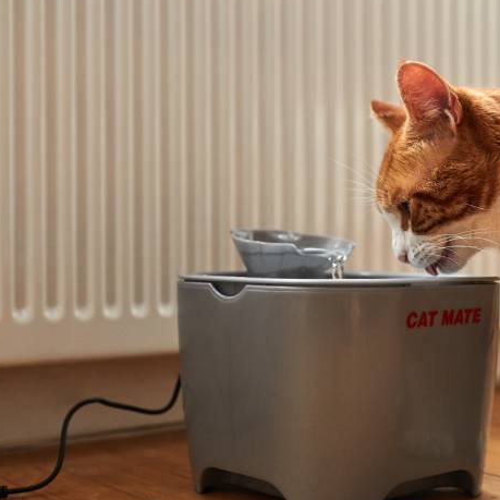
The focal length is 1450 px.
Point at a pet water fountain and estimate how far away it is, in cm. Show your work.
Location: (334, 377)
Edge pixels: (182, 351), (489, 405)
Size in the image = sqrt((489 - 182)^2 + (405 - 351)^2) = 312 px
Physical size ≈ 21.7 cm
Distance = focal length * physical size / size in the image = 1450 * 21.7 / 312 = 100.8 cm
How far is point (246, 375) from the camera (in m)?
1.014
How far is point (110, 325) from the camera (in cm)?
122.6
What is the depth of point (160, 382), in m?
1.333
